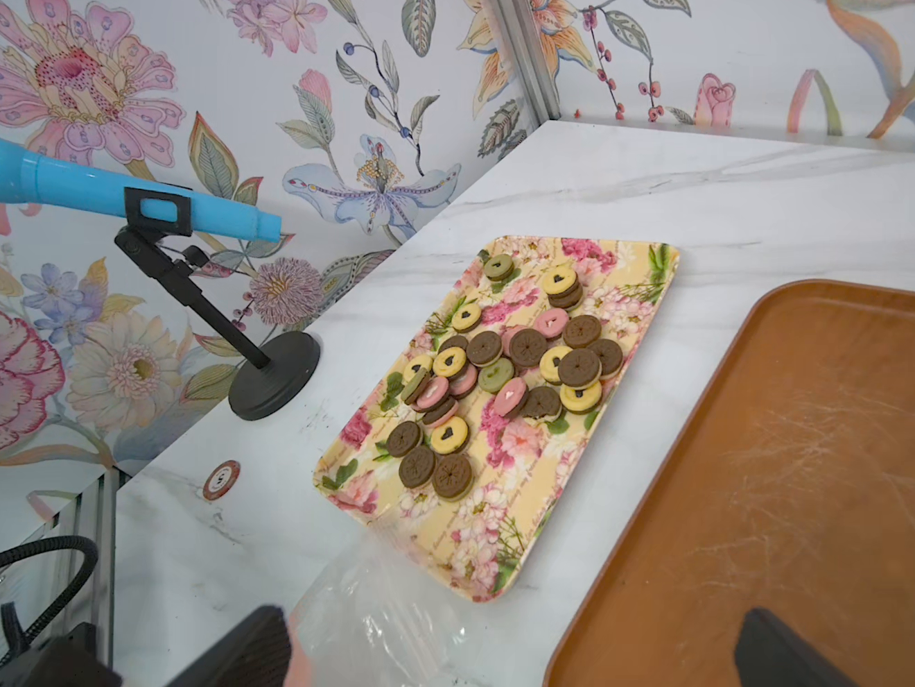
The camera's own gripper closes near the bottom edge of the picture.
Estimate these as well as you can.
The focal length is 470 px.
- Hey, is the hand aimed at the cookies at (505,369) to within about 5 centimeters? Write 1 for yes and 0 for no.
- 0
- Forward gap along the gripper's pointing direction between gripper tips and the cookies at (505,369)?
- About 27.3 centimeters.
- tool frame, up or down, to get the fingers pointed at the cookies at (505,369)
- Down.
